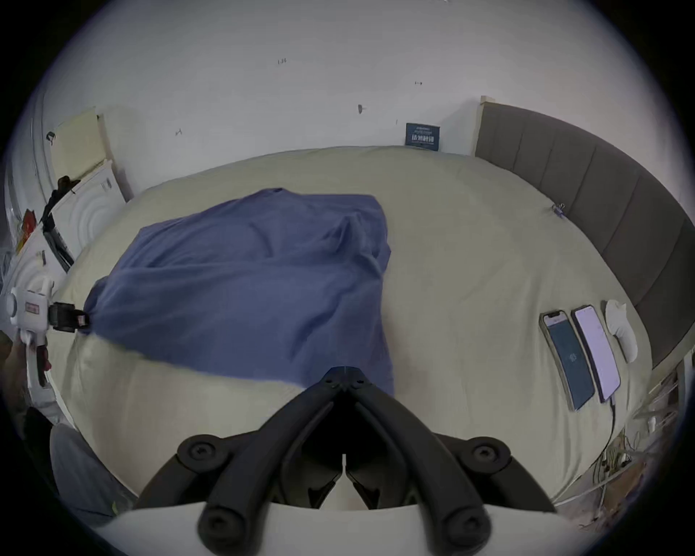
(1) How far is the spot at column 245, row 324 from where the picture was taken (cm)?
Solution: 20
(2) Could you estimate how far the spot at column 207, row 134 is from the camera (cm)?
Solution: 73
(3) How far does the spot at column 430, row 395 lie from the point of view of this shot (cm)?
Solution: 16
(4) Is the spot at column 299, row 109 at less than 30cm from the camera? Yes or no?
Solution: No
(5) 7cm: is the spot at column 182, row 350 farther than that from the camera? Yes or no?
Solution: Yes
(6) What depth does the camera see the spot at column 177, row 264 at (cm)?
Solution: 26
